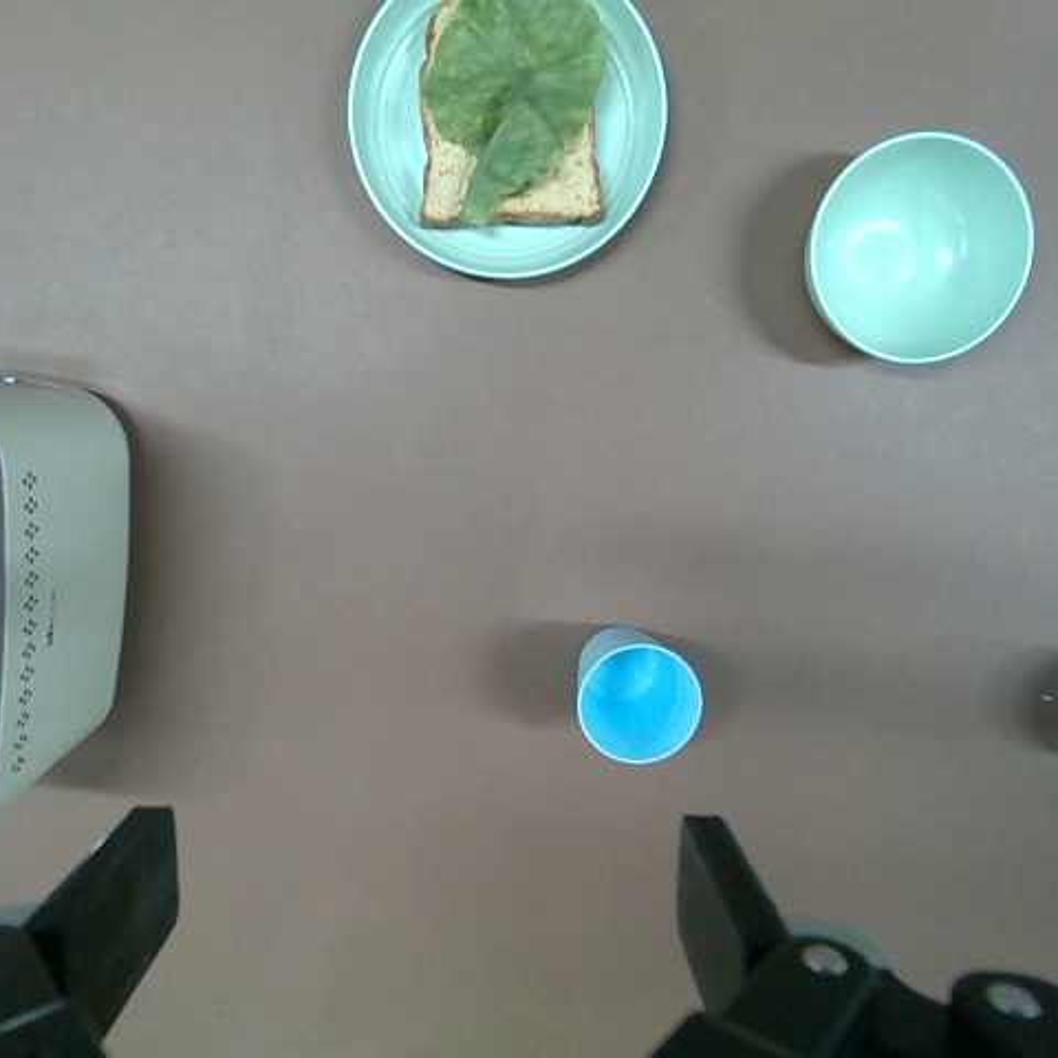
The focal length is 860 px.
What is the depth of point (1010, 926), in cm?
64.1
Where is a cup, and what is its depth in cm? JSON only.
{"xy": [640, 695], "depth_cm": 58.8}
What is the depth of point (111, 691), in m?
0.59
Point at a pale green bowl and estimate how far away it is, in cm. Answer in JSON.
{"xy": [920, 252], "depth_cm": 55.3}
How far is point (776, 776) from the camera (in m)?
0.62
